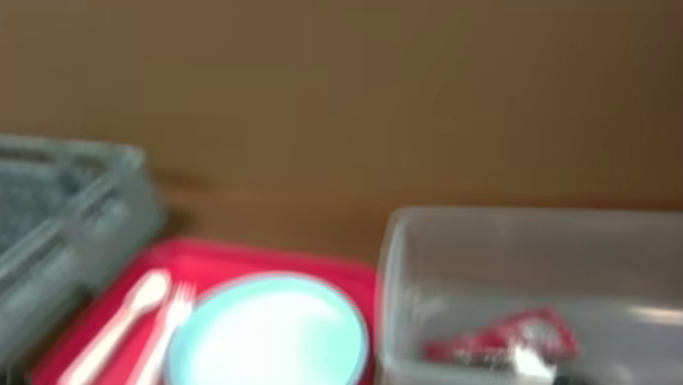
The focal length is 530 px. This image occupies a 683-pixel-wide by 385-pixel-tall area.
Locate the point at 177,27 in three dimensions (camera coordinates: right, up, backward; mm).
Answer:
(-201, 202, -635)

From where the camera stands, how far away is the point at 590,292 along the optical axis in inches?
20.21

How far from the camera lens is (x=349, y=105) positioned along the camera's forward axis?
65.7 cm

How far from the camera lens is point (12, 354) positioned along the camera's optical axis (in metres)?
0.489

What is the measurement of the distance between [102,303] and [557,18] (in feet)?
1.844

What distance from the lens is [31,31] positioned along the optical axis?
0.670m

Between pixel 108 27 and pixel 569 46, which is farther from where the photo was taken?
pixel 108 27

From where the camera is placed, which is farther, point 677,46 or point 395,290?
point 677,46

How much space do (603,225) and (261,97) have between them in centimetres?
40.8

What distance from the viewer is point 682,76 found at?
0.579 metres

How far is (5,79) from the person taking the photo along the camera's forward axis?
71.9 centimetres

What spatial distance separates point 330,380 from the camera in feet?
1.506

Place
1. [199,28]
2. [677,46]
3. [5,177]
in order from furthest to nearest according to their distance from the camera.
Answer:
[5,177], [199,28], [677,46]

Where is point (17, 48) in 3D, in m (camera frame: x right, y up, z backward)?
(-0.444, 0.198, -0.686)

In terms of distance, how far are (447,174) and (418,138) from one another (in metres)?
0.063

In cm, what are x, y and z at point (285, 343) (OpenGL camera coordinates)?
(-5.4, -14.3, -49.9)

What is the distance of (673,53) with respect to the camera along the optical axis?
1.862ft

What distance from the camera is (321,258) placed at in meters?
0.603

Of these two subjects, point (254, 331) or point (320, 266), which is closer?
point (254, 331)

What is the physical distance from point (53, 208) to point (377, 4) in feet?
1.563

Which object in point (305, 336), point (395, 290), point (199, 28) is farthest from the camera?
point (199, 28)

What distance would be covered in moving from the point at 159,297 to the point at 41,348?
127 mm

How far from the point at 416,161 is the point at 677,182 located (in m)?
0.293
